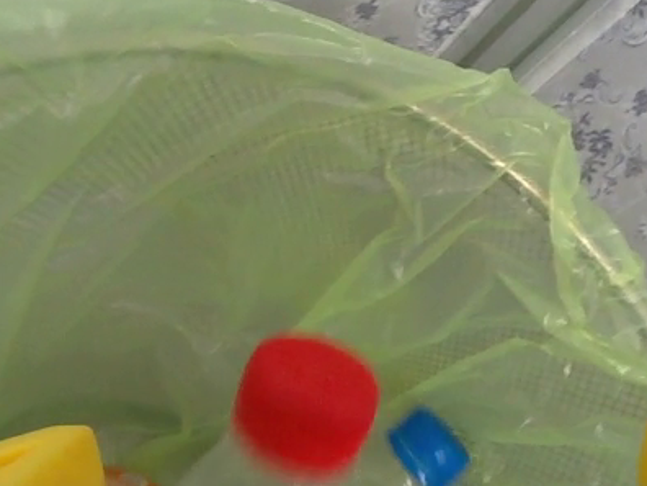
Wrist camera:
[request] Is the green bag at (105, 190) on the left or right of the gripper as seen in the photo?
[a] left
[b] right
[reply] [a]
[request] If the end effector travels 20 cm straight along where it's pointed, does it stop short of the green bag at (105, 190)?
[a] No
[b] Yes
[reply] [a]
